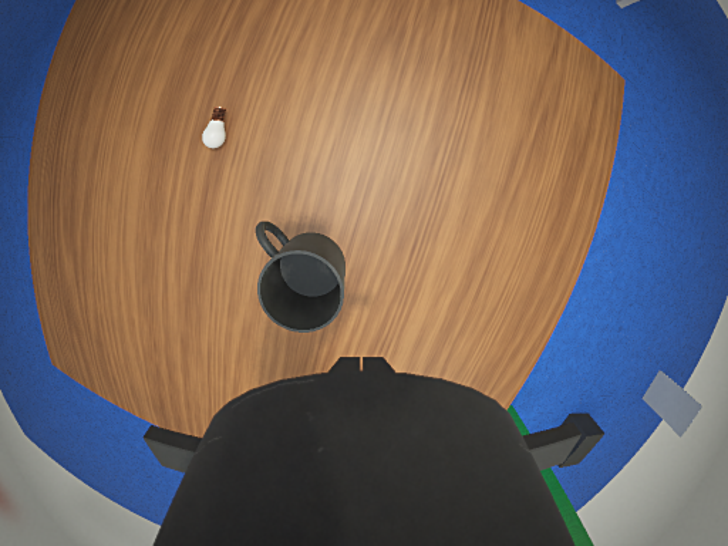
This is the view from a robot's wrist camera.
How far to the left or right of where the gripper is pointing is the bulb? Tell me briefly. 16.7cm to the left to line up with the bulb.
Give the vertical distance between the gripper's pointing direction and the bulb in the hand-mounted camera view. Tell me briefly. 13.3cm up in the wrist view.
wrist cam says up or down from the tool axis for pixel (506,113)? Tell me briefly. Up, in the camera frame.
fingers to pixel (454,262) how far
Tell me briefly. Something like 29.0cm.
